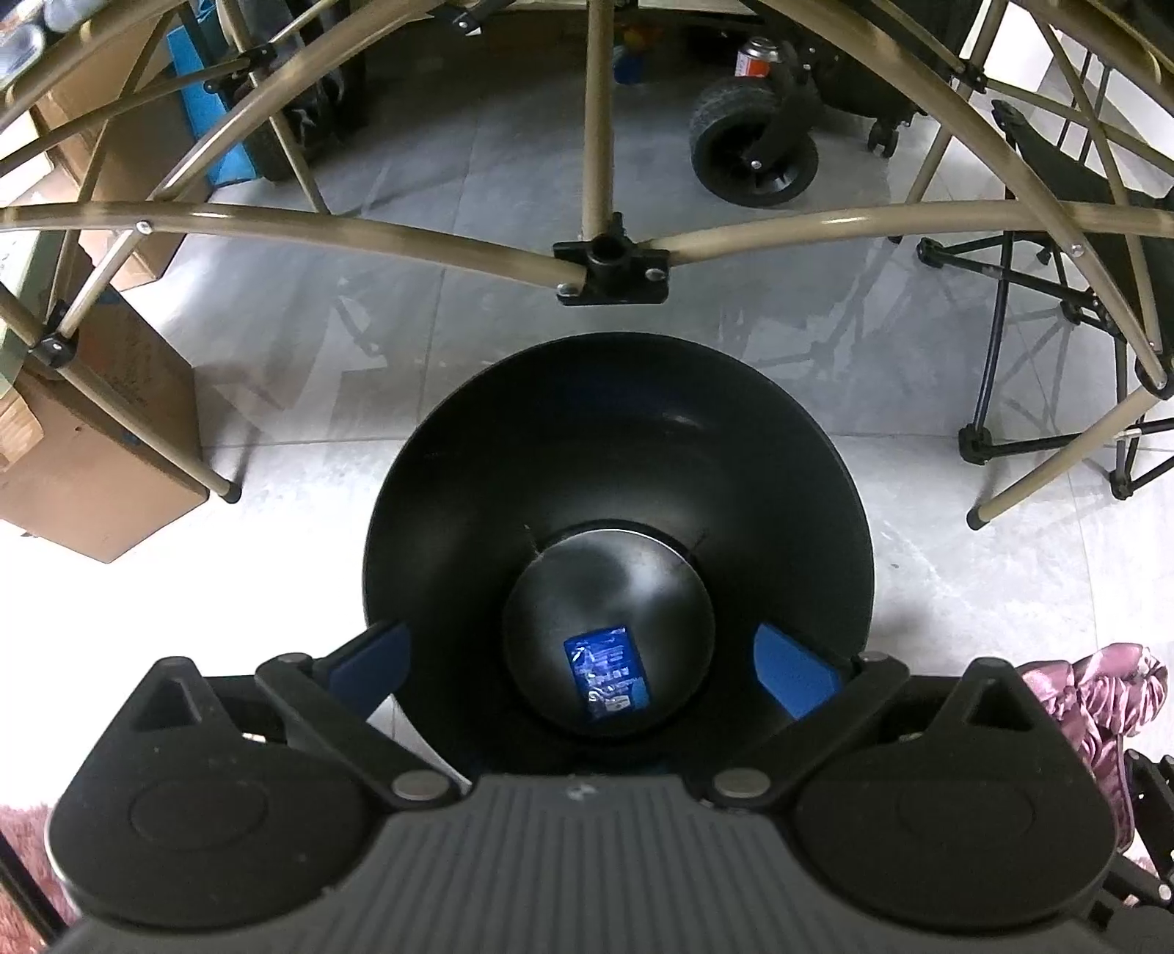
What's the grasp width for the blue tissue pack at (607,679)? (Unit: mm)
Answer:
about 57 mm
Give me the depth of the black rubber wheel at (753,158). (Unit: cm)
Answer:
about 56.9 cm
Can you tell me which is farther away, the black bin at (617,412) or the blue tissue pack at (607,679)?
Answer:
the blue tissue pack
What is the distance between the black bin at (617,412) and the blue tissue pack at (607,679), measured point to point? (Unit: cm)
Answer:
about 23.5 cm
